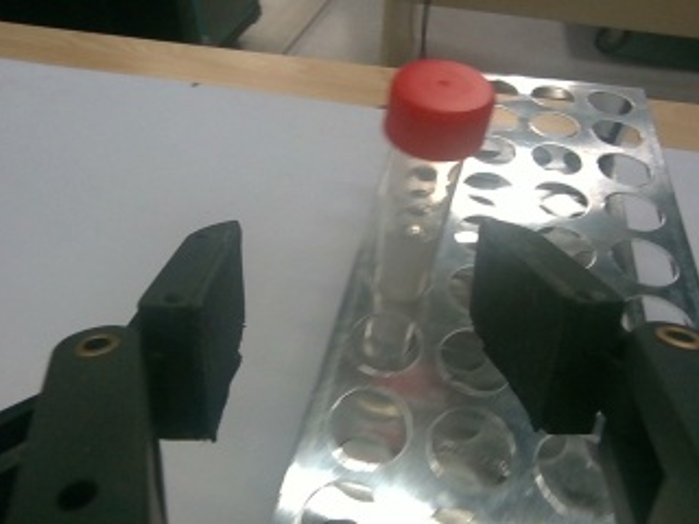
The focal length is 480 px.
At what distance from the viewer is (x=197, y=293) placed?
0.237 feet

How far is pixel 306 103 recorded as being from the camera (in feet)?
1.120

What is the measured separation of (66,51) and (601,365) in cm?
51.9

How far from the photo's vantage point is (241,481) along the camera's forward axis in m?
0.171

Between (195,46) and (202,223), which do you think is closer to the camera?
(202,223)

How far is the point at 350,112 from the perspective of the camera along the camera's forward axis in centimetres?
33.4

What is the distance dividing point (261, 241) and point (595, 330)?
0.198 m

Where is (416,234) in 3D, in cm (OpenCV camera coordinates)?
(1.6, -0.7, 11.5)

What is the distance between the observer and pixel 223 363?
8.3 centimetres

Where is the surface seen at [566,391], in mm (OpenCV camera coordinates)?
(34, 21, 77)

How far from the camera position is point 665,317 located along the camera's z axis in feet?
0.440

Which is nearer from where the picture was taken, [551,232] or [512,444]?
[512,444]

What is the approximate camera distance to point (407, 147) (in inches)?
3.78

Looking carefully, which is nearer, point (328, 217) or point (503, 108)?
point (503, 108)

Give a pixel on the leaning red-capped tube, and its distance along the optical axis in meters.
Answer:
[422, 182], 0.102 meters

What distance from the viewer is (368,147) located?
30.7cm

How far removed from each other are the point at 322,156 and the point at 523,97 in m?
0.129

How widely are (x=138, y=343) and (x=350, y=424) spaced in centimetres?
6.1
